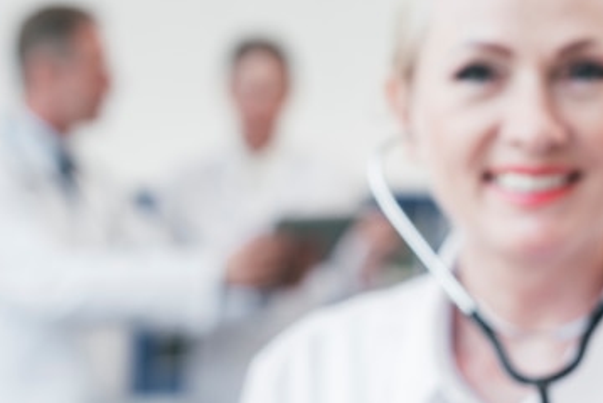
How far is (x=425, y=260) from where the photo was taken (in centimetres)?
77

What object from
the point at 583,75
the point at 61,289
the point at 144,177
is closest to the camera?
the point at 583,75

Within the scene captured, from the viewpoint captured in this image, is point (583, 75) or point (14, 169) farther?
point (14, 169)

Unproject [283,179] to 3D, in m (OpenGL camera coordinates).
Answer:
(-0.04, 0.05, -2.47)

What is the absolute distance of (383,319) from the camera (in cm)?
89

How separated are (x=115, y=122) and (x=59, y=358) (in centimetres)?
109

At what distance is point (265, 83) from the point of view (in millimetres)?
2420

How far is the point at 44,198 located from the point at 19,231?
0.12 meters

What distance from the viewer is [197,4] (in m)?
2.90

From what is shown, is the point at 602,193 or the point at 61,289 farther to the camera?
the point at 61,289

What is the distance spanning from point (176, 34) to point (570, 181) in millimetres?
2238

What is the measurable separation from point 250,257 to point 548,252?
1.01 m

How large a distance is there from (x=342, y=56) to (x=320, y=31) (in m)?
0.10

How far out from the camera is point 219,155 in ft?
8.11

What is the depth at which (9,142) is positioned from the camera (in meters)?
1.92

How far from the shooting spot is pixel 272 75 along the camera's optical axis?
242cm

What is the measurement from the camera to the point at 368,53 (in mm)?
3099

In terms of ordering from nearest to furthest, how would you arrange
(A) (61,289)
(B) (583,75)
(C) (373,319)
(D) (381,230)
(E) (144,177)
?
(B) (583,75) → (C) (373,319) → (A) (61,289) → (D) (381,230) → (E) (144,177)

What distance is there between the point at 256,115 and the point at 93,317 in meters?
0.80

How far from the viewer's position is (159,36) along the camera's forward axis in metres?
2.87

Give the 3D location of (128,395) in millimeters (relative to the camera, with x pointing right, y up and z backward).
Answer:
(-352, -397, -2203)

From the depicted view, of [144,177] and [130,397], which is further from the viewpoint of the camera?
[144,177]

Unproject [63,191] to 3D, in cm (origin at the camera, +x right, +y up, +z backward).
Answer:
(-43, 2, -196)
